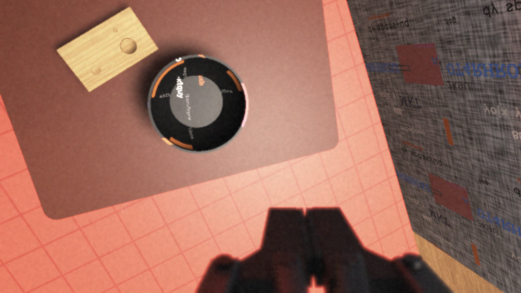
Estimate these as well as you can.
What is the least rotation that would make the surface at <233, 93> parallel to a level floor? Roughly 58 deg
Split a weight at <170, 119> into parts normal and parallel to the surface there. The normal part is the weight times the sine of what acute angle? Roughly 39 deg
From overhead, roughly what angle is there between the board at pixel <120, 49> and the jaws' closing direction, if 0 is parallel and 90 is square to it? Roughly 31 deg
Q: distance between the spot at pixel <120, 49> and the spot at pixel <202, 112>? Roughly 4.5 in
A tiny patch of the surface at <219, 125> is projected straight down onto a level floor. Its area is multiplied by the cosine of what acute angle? Roughly 52 deg
